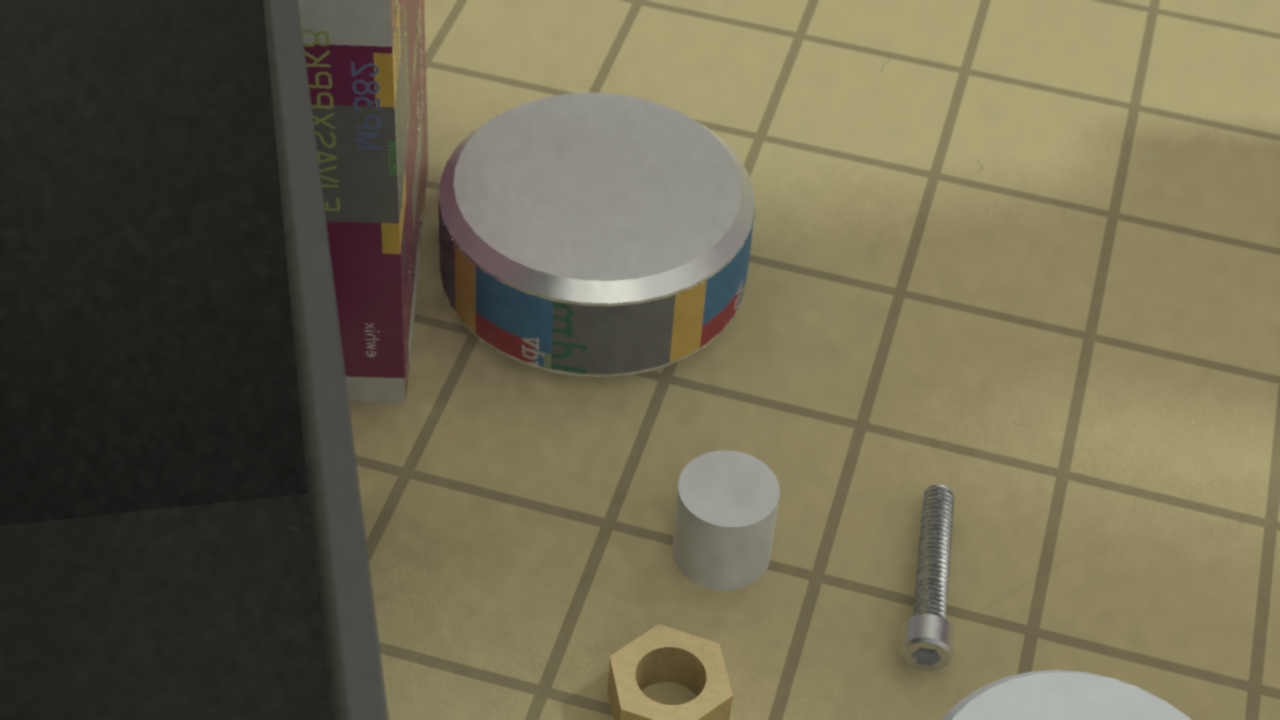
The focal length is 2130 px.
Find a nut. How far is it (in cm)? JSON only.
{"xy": [672, 666], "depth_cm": 49.4}
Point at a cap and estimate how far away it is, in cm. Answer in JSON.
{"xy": [725, 520], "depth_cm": 50.3}
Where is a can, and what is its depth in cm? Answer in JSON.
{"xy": [595, 234], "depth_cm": 55.5}
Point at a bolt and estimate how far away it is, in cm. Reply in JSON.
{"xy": [931, 587], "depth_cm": 51.1}
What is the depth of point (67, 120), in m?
0.436
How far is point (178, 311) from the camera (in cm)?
47.8
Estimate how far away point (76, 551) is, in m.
0.513
